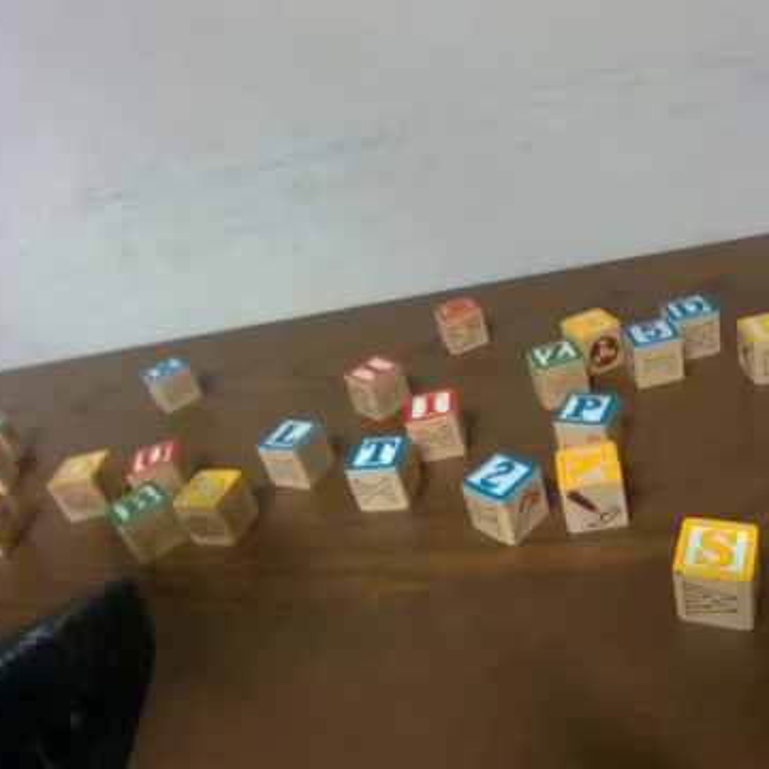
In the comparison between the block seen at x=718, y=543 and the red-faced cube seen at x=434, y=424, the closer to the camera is the block.
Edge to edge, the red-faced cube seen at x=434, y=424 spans 3 cm.
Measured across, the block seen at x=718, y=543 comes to 3 cm.
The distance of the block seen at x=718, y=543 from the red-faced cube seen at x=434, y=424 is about 18 cm.
